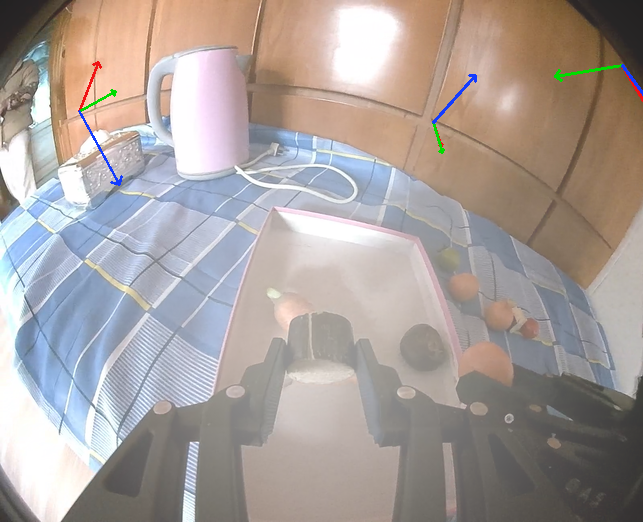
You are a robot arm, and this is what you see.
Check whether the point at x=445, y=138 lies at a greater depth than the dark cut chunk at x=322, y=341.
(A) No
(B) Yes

(B) Yes

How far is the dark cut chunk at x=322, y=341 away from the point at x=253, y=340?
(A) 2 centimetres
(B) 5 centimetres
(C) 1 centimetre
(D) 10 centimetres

(D) 10 centimetres

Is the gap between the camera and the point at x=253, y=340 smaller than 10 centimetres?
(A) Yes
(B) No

(B) No

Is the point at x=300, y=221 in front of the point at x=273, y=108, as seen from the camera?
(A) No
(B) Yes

(B) Yes

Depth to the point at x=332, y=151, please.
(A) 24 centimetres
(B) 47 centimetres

(B) 47 centimetres

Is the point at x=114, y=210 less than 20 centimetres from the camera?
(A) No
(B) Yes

(A) No

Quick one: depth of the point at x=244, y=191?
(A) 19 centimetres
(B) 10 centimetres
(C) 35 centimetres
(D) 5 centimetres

(C) 35 centimetres

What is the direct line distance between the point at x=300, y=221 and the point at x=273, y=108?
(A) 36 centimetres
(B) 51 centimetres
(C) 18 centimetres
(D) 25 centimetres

(A) 36 centimetres

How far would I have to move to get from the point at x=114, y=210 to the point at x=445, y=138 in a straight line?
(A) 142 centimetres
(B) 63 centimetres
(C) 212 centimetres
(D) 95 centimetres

(B) 63 centimetres

